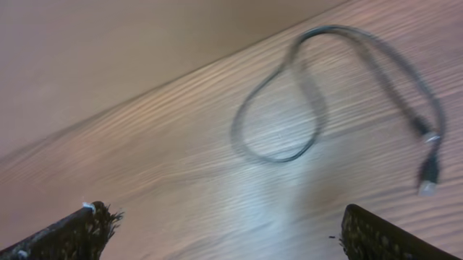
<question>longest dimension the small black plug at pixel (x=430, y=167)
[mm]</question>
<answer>approximately 46 millimeters</answer>
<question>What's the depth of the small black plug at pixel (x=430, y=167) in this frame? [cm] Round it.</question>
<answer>approximately 26 centimeters</answer>
